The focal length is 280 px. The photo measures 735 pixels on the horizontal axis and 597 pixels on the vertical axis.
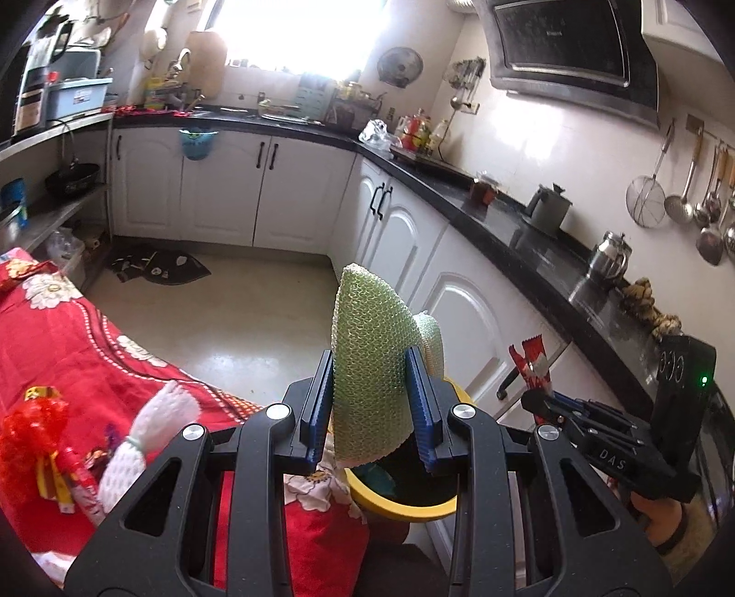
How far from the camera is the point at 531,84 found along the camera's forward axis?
0.812 meters

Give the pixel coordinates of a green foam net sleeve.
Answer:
[370,368]

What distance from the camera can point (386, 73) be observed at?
1435mm

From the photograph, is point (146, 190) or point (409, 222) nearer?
point (409, 222)

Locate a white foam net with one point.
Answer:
[147,432]

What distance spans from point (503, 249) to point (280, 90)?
5.459ft

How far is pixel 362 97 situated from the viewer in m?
1.444

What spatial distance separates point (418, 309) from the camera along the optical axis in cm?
72.1

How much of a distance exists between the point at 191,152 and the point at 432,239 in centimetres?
106.1

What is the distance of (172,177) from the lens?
1.024 meters

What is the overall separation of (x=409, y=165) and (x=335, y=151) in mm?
461

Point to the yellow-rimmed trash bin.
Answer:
(404, 505)

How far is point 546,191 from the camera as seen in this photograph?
748mm

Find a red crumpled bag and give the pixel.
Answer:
[27,427]

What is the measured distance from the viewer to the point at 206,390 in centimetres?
26.1

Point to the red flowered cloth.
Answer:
[55, 349]

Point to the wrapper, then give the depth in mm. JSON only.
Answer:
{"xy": [530, 363], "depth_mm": 189}

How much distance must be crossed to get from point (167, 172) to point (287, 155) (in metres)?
0.597

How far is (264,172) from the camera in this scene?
1.179 m

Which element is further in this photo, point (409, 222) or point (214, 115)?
point (214, 115)

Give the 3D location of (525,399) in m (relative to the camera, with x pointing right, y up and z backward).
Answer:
(0.128, -0.087, -0.192)

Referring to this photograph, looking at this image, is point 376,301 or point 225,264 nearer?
point 376,301

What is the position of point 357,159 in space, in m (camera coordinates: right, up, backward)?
(-0.045, 0.629, -1.238)
